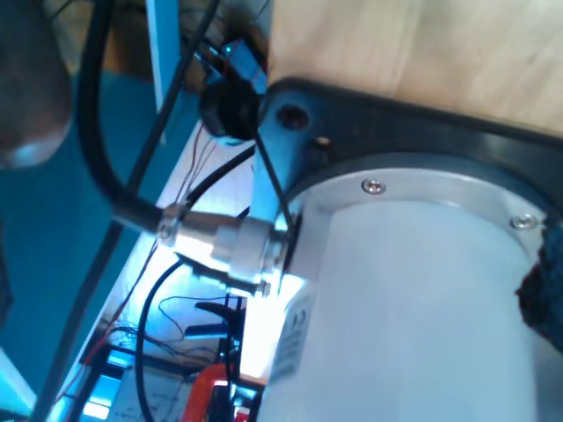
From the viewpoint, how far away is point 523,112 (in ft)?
0.577

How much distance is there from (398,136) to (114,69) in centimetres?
137.5

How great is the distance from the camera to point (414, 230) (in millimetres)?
181

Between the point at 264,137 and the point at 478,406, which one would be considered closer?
the point at 478,406

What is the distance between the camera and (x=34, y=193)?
1127mm

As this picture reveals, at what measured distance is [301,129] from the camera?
0.648ft

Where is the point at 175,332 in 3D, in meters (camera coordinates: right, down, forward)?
(-0.445, 0.507, 2.300)

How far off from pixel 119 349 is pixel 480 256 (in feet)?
8.526

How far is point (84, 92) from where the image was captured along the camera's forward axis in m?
0.226

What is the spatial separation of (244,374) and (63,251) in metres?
0.798

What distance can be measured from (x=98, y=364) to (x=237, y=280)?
8.495 feet

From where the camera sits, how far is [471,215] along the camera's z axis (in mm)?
189

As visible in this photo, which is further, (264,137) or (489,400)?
(264,137)

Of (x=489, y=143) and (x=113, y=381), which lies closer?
(x=489, y=143)

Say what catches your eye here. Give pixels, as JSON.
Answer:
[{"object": "thick black cable", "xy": [105, 167]}]

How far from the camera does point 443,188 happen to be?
0.187 meters

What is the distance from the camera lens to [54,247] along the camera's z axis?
3.583 ft

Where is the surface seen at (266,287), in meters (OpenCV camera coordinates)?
(-0.006, 0.030, 0.220)
